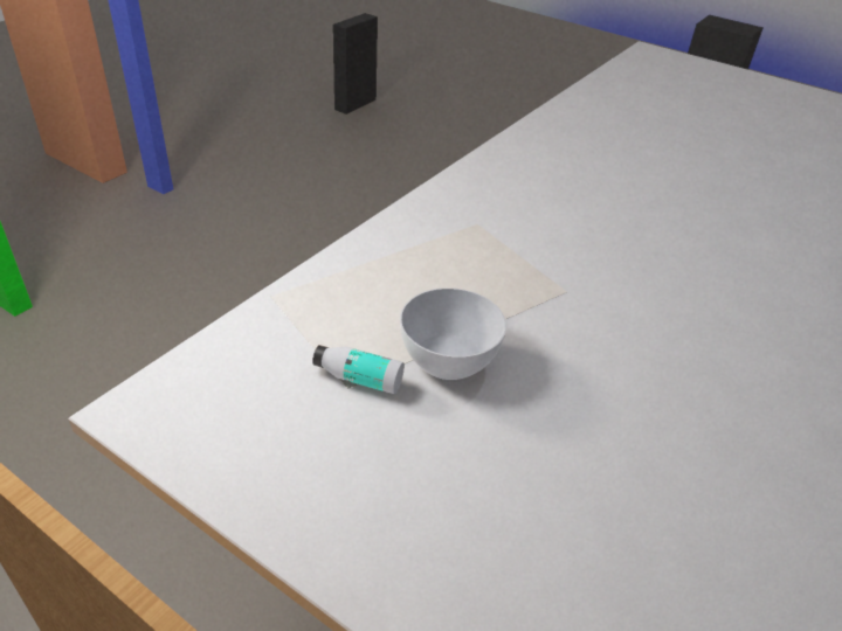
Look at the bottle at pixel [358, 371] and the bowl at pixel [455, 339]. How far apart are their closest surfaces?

about 0.014 m

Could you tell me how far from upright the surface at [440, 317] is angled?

about 27 degrees

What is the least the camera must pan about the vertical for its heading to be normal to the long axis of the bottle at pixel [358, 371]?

about 18 degrees

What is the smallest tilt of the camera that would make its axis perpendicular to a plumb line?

about 40 degrees

